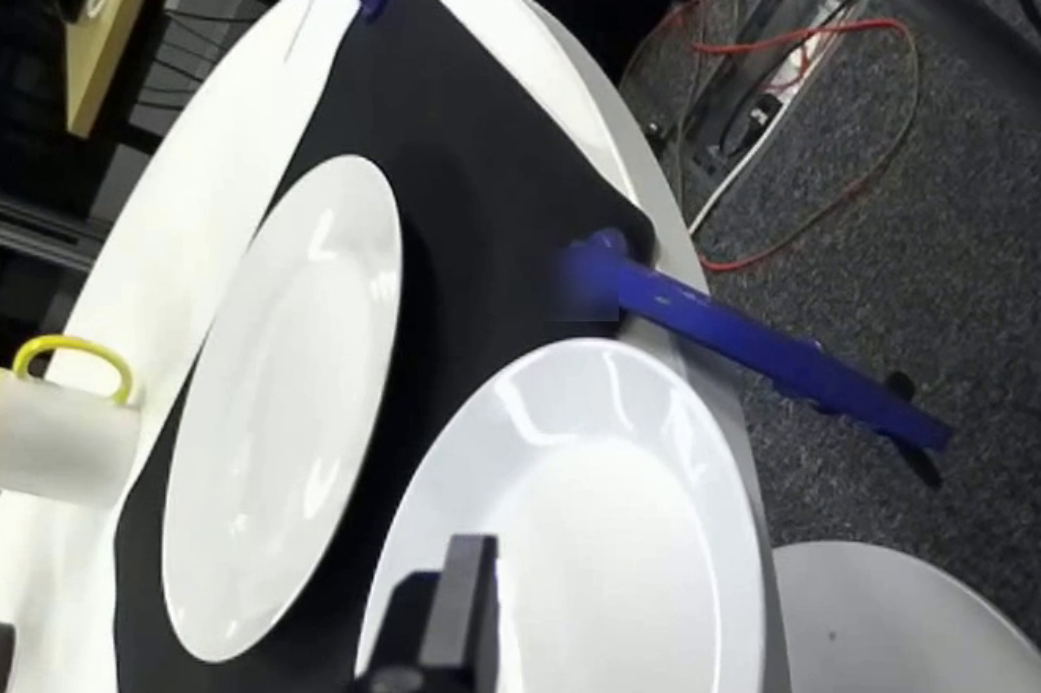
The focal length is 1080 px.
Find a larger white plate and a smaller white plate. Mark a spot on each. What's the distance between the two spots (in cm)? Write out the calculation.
Larger white plate: pixel (575, 465), depth ≈ 33.7 cm
Smaller white plate: pixel (296, 352), depth ≈ 52.3 cm
Offset across the image ≈ 14.5 cm
Depth offset = 52.3 − 33.7 = 18.6 cm
Distance = √(offset across the image² + depth offset²) = √(14.5² + 18.6²) = 23.6 cm
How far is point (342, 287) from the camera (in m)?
0.499
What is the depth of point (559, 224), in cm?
38.1
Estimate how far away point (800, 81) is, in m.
1.427
